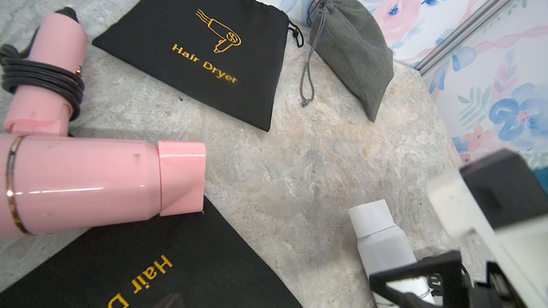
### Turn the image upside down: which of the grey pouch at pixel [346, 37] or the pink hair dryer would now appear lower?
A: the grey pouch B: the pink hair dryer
A

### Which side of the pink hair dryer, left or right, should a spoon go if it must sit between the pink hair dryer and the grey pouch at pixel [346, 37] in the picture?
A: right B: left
A

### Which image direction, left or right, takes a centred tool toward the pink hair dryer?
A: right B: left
B

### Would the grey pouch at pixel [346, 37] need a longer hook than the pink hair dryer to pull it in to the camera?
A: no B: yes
B

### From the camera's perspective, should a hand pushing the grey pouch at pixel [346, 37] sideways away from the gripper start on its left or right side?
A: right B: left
B

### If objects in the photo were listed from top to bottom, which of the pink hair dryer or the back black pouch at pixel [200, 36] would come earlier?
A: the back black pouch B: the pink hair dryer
A

